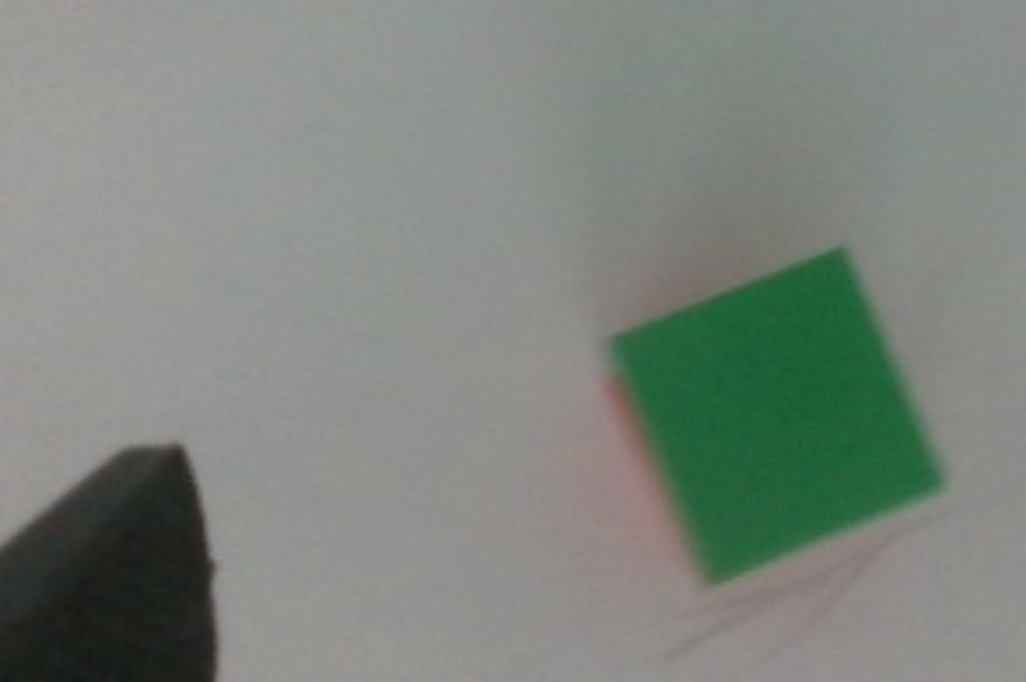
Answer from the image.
Before I pick it up, is the green cube at (x=779, y=407) wider than 2.8 centimeters? Reply YES or NO.
=> YES
So how far away from us is the green cube at (x=779, y=407) in this picture, in cm? Roughly is fine. Just the number.
=> 29
